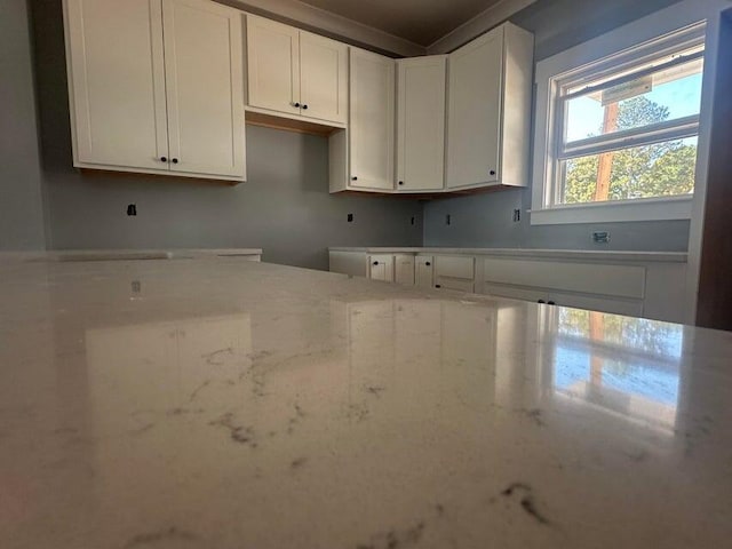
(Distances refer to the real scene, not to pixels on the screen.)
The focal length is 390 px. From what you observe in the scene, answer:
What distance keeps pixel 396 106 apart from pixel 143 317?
3204 mm

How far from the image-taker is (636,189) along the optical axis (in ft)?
7.59

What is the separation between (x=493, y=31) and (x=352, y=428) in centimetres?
321

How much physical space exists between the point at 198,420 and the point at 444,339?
0.78 ft

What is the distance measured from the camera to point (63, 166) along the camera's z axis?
2.46 m

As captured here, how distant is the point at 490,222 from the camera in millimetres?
3230

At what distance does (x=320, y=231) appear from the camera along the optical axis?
342cm

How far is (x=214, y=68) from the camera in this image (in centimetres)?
258

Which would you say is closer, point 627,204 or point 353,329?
point 353,329

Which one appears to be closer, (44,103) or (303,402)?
(303,402)

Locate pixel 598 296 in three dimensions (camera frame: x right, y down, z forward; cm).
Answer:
(113, 11, 189)

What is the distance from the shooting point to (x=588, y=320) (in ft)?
1.54

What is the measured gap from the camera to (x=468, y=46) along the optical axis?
9.55 feet

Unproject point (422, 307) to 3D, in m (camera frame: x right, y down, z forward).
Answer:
(0.08, 0.04, 0.53)

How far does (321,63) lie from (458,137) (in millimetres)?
1183

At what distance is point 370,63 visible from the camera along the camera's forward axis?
3133 millimetres

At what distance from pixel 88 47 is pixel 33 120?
531 millimetres

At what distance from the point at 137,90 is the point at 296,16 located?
1357 mm

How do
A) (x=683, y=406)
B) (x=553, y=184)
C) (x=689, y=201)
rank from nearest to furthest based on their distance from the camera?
(x=683, y=406)
(x=689, y=201)
(x=553, y=184)

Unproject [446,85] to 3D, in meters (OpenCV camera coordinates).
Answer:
(0.65, -1.52, 3.12)

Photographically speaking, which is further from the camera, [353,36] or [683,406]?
[353,36]

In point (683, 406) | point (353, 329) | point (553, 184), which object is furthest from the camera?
point (553, 184)

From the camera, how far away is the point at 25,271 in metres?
1.01
